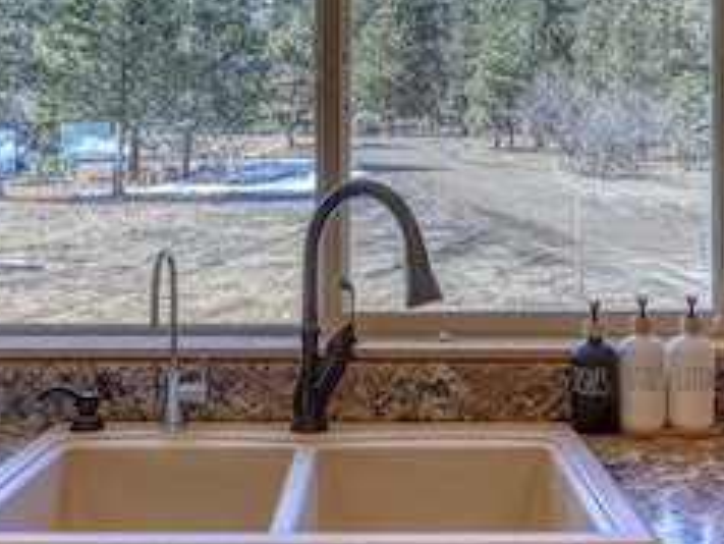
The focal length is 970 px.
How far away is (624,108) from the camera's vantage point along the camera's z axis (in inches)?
69.5

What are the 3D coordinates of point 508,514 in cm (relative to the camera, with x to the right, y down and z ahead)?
(24, 39, 154)

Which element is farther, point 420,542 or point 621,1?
point 621,1

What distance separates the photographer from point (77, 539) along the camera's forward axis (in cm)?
109

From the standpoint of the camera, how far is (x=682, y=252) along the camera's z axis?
69.7 inches

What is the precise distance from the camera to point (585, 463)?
1395 mm

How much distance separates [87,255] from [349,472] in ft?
2.26

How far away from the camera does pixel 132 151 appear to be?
1.86m

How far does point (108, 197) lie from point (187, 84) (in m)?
0.26

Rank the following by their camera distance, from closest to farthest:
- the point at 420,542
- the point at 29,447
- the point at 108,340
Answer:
the point at 420,542 → the point at 29,447 → the point at 108,340

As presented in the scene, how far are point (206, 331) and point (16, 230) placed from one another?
1.35 ft

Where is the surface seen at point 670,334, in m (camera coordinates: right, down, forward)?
(0.57, 0.11, 1.75)

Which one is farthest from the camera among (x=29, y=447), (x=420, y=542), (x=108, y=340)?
(x=108, y=340)

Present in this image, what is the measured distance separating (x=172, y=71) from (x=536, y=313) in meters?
0.82

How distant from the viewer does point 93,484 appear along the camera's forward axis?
159 cm

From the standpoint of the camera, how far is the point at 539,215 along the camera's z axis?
1797mm

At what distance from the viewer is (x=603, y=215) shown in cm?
178

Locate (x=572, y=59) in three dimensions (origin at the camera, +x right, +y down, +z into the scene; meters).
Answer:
(0.40, -0.40, 1.77)

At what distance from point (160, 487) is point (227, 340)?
306 millimetres

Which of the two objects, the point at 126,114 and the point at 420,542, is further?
the point at 126,114

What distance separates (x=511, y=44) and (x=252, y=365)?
753 mm

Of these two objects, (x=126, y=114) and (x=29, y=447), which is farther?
(x=126, y=114)

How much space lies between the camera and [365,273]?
5.99 feet
